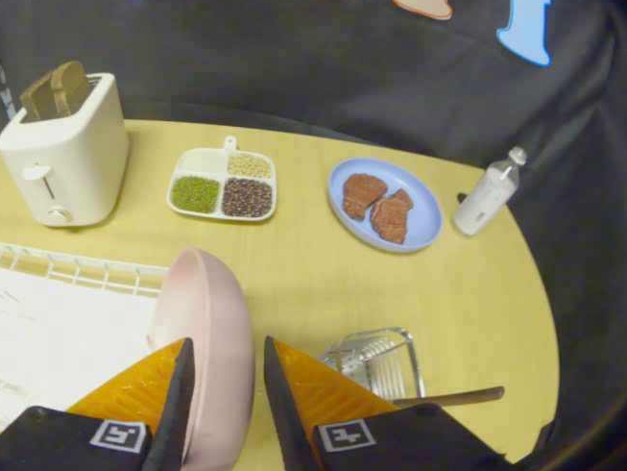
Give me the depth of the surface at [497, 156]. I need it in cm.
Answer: It's roughly 71.7 centimetres from the lens.
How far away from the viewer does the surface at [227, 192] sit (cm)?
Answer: Estimated at 45.1 centimetres.
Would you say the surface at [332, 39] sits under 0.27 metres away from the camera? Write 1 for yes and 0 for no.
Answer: 0
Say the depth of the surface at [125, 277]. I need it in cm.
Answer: It's about 32.2 centimetres away.
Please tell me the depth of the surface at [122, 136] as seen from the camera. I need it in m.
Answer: Roughly 0.405 metres from the viewpoint.
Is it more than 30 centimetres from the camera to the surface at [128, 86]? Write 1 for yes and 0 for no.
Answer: 1
